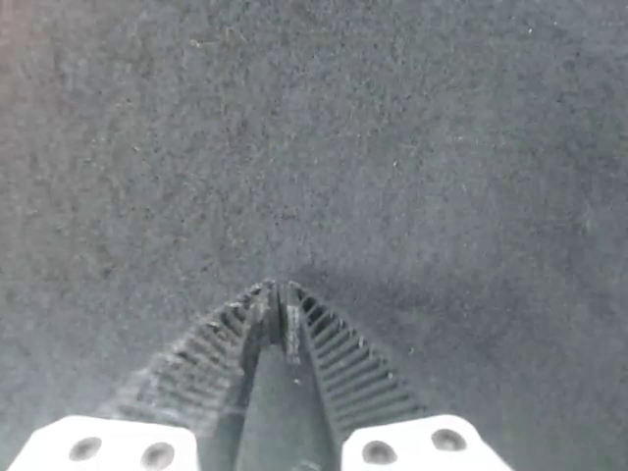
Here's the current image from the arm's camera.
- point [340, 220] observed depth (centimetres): 14
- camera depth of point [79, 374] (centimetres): 13
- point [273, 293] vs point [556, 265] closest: point [273, 293]
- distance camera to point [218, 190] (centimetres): 14
